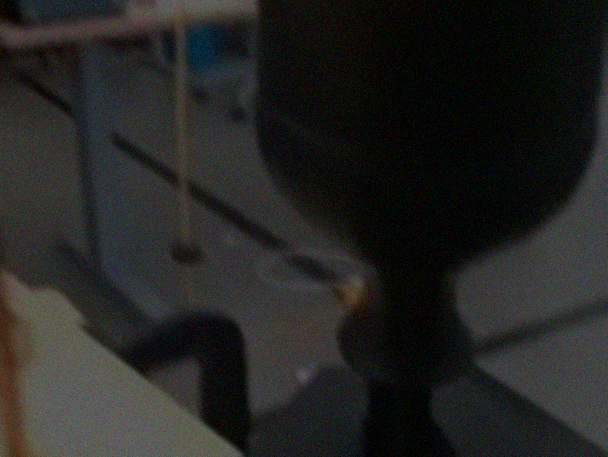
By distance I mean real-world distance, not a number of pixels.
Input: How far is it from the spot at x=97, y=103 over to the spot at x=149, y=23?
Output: About 43.6 centimeters, straight-line.
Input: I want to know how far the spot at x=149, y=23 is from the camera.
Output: 204.7 centimeters or so.
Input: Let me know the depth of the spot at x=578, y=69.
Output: Close to 7.8 centimeters.
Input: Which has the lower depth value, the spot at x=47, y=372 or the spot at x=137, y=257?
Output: Looks like the spot at x=47, y=372.
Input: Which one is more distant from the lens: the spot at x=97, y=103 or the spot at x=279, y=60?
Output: That would be the spot at x=97, y=103.
